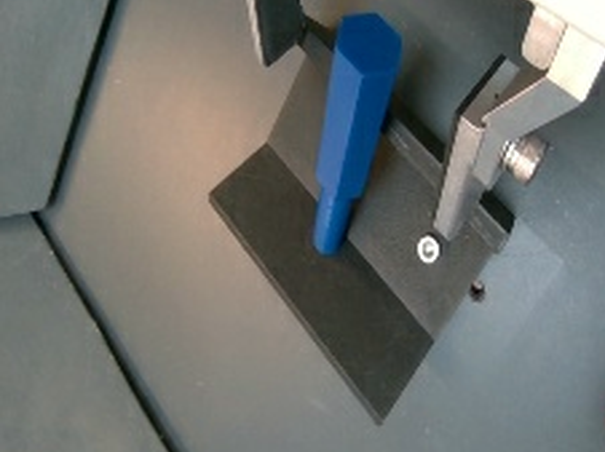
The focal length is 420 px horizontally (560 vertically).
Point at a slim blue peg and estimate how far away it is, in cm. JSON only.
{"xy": [368, 52], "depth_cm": 12.8}
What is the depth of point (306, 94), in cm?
22.3
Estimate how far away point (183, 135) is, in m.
0.271
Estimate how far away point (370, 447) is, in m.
0.226
